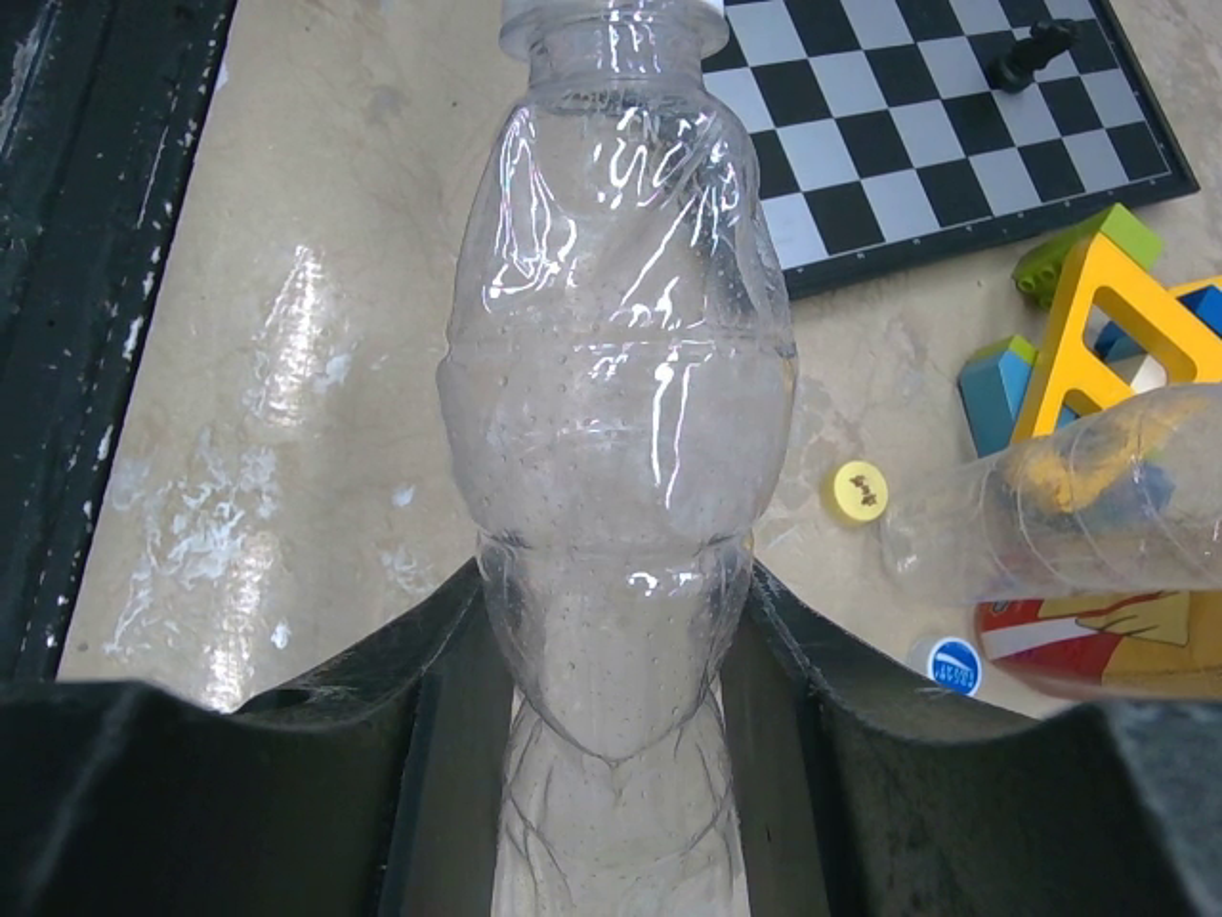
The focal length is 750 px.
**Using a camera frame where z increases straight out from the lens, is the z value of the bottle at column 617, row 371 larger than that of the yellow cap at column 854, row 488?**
no

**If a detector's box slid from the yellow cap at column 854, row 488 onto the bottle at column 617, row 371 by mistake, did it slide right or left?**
left

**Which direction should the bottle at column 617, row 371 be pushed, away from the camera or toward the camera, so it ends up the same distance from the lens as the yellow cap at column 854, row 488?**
away from the camera

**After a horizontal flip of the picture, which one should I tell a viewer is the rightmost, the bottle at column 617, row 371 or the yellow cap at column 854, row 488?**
the bottle

